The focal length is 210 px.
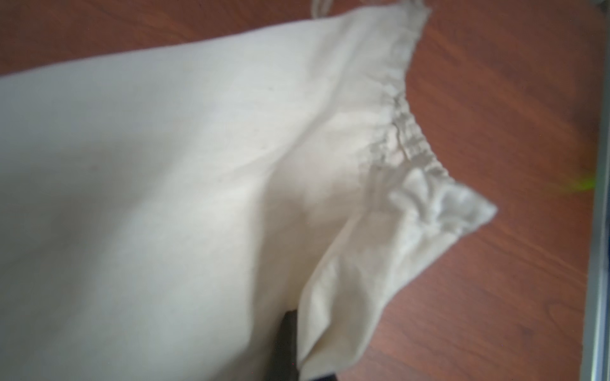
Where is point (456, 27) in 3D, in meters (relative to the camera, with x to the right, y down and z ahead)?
(0.186, -0.189, 0.255)

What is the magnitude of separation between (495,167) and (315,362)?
0.883 feet

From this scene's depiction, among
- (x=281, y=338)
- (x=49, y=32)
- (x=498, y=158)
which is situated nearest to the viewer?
(x=281, y=338)

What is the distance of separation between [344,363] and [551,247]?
0.930 feet

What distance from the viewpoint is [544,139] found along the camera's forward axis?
248 mm

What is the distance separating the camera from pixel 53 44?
0.537ft

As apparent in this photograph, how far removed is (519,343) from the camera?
0.194 m

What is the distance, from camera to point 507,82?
0.833ft

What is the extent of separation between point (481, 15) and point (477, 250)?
0.275 metres

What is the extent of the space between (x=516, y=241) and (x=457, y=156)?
0.098 m

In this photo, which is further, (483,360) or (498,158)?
(498,158)

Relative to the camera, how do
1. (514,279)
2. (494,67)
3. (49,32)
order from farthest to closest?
(494,67) > (514,279) > (49,32)

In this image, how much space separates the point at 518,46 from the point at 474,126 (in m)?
0.144

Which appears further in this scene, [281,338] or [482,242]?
[482,242]

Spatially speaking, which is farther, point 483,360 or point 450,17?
point 450,17

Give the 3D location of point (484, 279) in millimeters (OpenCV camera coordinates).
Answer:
(172, 72, 199)

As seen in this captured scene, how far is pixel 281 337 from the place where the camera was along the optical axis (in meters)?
0.075

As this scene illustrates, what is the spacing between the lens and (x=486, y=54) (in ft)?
0.841

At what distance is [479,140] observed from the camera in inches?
9.01

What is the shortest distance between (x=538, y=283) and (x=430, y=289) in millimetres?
123

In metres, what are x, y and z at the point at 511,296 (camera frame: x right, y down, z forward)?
(0.199, 0.089, 0.201)

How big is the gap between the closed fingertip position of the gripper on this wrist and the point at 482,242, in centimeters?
20.8

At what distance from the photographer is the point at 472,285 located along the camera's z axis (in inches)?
7.70

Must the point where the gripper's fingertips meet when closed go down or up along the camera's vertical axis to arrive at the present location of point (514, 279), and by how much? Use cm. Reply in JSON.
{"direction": "down", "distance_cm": 2.4}

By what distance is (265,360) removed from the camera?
0.441 feet

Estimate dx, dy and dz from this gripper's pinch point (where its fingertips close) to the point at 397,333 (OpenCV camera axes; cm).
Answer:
(7.9, 5.5, 7.9)

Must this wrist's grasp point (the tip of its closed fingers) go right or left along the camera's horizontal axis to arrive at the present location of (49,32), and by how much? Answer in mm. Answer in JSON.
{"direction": "left", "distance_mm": 193}
